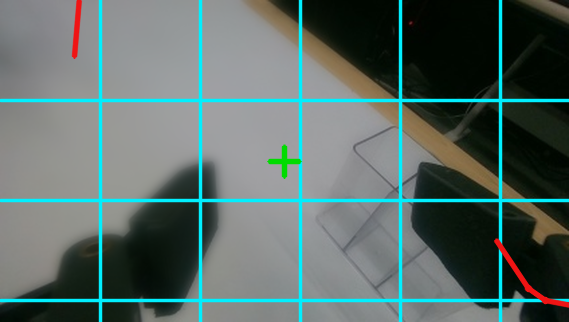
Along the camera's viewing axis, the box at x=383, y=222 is 22 centimeters out.
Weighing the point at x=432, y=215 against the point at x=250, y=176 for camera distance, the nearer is the point at x=432, y=215.
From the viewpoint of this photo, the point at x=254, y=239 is 26 centimeters away.
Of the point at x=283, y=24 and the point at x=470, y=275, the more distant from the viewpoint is the point at x=283, y=24.
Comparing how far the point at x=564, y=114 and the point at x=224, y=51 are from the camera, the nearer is the point at x=224, y=51.
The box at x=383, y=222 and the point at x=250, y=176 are 15 centimeters apart.
